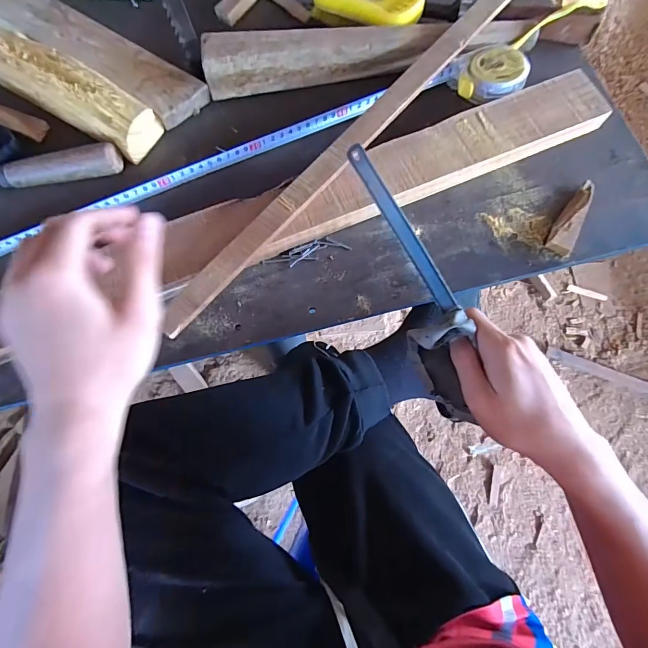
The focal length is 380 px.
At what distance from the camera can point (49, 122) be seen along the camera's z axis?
417 mm

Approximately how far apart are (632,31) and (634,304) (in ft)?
3.47

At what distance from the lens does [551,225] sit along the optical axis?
1.223 feet

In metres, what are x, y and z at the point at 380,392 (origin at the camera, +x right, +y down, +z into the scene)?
(0.071, 0.087, 0.484)

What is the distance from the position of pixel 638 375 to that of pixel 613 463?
1.02 meters

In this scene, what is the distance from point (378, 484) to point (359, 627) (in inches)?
5.43

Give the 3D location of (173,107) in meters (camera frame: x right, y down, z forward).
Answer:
(-0.154, -0.221, 0.392)

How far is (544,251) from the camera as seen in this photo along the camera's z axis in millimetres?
365

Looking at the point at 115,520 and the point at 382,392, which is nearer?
the point at 115,520

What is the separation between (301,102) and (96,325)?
1.135 ft

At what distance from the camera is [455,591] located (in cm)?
40.1

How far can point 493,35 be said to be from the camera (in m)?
0.41

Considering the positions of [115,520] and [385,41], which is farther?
[385,41]

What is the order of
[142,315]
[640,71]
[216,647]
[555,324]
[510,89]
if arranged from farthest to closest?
[640,71] > [555,324] > [510,89] > [216,647] > [142,315]

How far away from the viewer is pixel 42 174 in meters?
0.38

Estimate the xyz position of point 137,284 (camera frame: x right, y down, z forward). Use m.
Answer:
(-0.115, -0.024, 0.236)

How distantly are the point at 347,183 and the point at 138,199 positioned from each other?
0.21 meters

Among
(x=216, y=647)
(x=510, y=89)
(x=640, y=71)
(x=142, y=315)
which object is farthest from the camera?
(x=640, y=71)

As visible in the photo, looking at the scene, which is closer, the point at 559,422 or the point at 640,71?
the point at 559,422

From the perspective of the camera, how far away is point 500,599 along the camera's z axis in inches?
16.20

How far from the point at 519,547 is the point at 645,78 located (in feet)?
5.41

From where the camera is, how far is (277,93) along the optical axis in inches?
16.95

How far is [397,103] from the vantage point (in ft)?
1.22
